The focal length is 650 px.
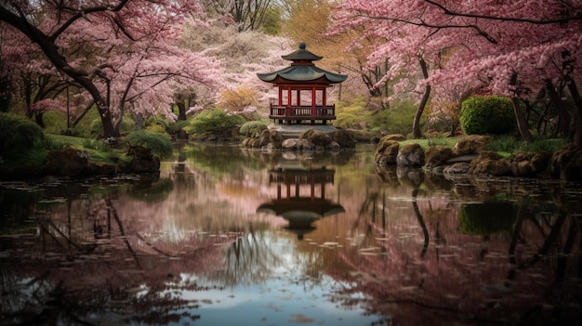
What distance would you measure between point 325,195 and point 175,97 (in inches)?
1348

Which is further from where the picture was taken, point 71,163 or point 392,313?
point 71,163

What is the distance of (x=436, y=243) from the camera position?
7629mm

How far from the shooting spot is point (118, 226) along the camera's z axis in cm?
874

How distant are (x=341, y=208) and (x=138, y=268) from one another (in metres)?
5.16

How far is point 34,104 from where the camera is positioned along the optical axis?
68.2ft

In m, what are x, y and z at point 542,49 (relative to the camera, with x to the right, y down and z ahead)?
(5.19, -2.34, 13.34)

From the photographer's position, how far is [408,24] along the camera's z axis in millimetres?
19453

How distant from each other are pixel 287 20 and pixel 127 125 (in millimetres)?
22757

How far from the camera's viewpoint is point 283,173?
18062 mm

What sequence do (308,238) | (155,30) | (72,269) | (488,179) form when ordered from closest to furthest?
(72,269) < (308,238) < (488,179) < (155,30)

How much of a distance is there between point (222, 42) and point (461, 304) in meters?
42.7

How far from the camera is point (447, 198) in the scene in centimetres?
1197

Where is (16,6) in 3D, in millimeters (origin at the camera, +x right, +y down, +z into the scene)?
(-6569, -3757, 15445)

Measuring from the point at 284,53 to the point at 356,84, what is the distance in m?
5.45

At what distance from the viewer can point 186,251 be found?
719cm

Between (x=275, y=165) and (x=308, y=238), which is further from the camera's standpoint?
(x=275, y=165)

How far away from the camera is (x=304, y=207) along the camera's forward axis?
11.0m

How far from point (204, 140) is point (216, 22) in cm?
1060

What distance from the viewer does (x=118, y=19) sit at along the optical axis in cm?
1872

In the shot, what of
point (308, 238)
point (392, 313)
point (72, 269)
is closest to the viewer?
point (392, 313)

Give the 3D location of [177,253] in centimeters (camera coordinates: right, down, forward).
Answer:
(-125, 99, 709)
